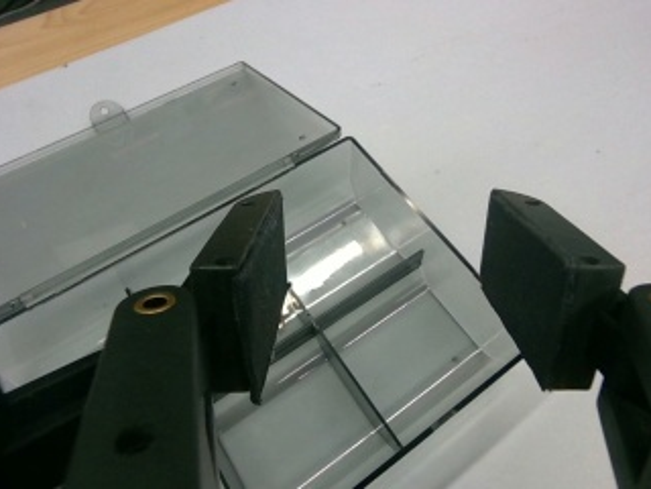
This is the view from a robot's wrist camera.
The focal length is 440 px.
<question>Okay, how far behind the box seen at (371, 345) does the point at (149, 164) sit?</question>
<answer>Looks like 5.9 centimetres.</answer>
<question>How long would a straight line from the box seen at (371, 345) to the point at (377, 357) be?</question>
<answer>Just about 0.6 centimetres.</answer>
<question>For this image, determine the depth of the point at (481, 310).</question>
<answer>Somewhere near 20.4 centimetres.</answer>
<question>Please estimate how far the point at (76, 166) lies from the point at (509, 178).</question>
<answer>Just about 25.3 centimetres.</answer>
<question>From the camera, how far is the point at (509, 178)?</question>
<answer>25.2 centimetres.</answer>
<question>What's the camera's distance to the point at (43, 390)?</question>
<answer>Around 6.9 centimetres.</answer>
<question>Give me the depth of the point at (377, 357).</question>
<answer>Roughly 20.3 centimetres from the viewpoint.</answer>
